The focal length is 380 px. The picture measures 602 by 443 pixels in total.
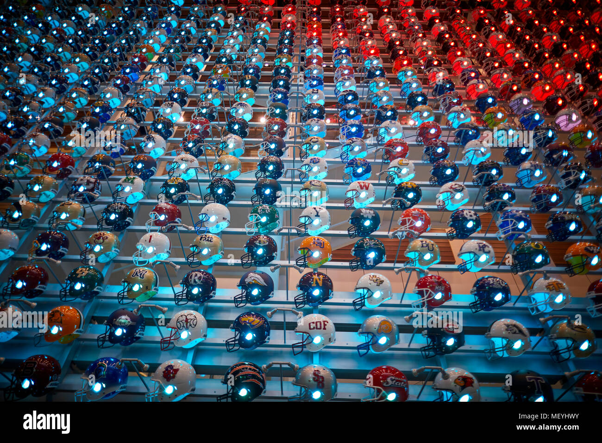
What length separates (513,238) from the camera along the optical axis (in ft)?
14.8

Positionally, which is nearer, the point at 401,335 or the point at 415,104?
the point at 401,335

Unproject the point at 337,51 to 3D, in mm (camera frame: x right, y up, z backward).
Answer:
(683, 3189, -7148)

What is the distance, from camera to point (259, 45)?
7.38m

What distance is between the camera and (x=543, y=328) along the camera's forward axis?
413 centimetres

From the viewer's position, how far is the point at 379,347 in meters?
3.73

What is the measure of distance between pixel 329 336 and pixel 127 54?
6924mm

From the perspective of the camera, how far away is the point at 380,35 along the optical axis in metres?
8.62

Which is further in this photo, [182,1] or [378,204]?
[182,1]

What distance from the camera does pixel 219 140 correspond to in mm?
6238

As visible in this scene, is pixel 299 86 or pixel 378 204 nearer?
pixel 378 204

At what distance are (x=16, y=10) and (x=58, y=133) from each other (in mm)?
4299

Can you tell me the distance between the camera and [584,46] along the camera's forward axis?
7.14 metres

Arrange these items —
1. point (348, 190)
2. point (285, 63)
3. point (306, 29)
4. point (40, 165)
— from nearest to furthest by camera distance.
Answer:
point (348, 190), point (40, 165), point (285, 63), point (306, 29)

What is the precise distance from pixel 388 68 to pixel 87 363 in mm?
7540

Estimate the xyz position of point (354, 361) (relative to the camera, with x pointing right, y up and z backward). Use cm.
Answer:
(55, -144, -393)

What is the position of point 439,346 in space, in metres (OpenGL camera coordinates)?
(1.34, -1.21, -3.68)

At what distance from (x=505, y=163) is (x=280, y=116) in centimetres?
340

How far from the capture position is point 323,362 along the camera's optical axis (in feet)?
12.9

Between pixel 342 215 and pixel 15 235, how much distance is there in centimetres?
585

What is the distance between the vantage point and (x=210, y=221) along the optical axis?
176 inches

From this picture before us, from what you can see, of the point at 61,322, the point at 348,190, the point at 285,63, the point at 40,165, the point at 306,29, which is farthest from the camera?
the point at 306,29
